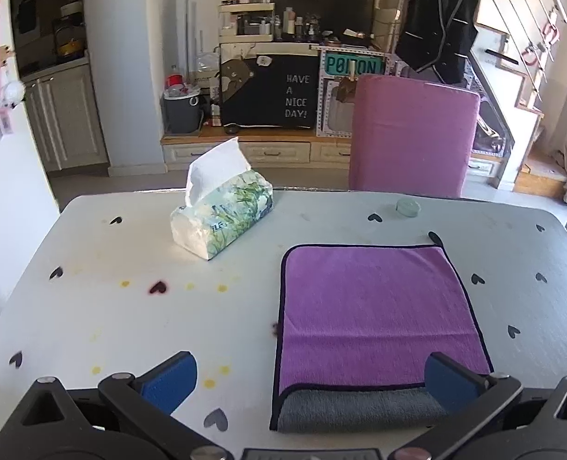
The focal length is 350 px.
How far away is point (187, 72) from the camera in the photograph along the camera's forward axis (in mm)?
2214

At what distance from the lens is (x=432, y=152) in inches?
73.06

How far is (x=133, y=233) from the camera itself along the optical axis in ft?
1.95

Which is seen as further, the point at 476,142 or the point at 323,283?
the point at 476,142

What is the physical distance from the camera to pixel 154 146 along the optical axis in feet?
7.04

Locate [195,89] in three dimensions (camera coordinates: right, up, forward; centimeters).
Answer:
(-58.4, 92.7, 208.3)

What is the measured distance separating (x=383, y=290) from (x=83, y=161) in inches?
96.62

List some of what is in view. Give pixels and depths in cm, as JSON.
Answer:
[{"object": "pale table", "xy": [127, 316], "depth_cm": 44.7}, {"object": "purple towel", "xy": [376, 307], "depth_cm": 46.1}, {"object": "small round green lid", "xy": [407, 206], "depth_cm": 65.0}, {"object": "pink chair", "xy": [414, 140], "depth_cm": 181.8}, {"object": "tissue pack", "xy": [224, 214], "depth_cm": 53.1}]

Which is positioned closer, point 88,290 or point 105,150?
point 88,290

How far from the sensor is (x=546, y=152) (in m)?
2.42

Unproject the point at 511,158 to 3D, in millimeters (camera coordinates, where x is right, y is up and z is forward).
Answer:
(1632, 579, 2085)

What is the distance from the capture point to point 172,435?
2.53 inches

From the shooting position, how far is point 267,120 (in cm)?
212.8

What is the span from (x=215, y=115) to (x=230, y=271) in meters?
1.90

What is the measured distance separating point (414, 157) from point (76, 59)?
2199 millimetres

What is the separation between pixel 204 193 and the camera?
0.53 m

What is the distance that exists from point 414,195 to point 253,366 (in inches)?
19.91

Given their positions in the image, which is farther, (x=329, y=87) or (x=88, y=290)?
(x=329, y=87)
